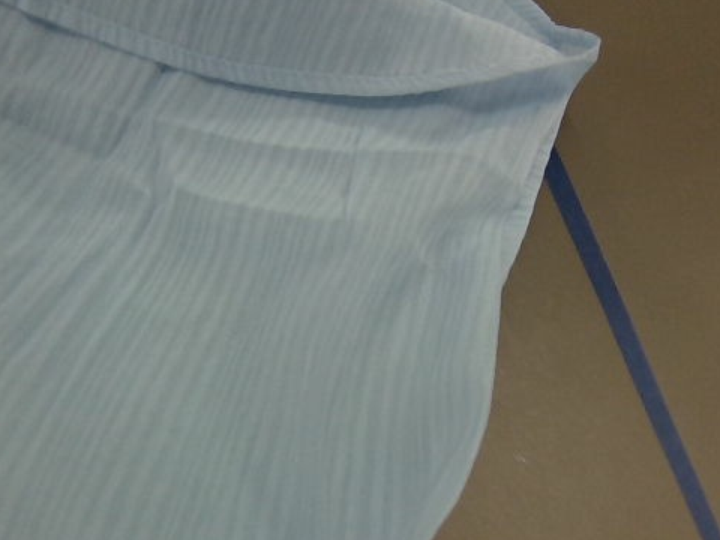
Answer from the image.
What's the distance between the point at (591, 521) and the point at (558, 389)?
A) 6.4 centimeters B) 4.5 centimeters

A) 6.4 centimeters

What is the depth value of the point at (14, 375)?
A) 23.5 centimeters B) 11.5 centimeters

A) 23.5 centimeters

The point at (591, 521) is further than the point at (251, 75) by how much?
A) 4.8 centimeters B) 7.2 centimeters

A) 4.8 centimeters

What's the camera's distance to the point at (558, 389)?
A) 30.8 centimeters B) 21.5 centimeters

A) 30.8 centimeters

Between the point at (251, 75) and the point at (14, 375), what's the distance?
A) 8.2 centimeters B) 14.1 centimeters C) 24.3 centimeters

B) 14.1 centimeters

